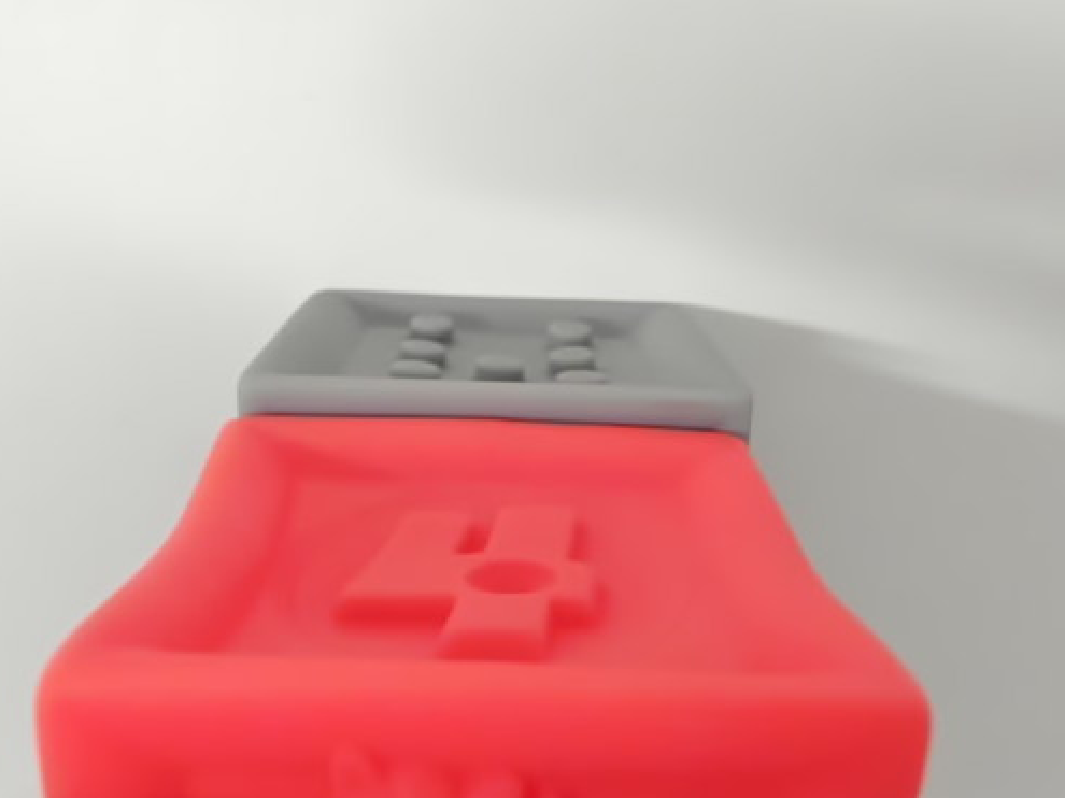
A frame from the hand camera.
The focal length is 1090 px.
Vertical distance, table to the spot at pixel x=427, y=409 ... 5.3 cm.
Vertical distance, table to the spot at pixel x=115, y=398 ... 0.0 cm.
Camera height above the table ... 16.3 cm.
